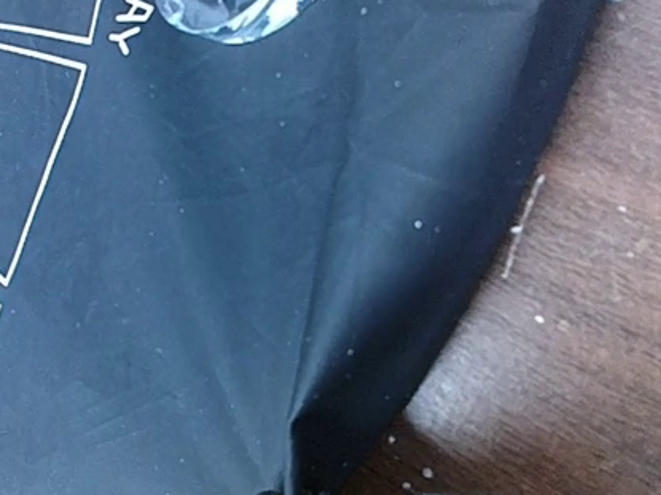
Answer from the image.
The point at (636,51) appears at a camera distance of 7.6 centimeters.
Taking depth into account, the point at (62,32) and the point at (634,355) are 16.6 centimeters apart.
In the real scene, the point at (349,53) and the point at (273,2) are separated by 2.2 centimeters, point to point.
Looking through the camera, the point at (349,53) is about 9.5 centimeters away.
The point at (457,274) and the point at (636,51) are 4.8 centimeters apart.
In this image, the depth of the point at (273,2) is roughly 10.2 centimeters.
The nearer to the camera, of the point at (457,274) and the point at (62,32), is the point at (457,274).
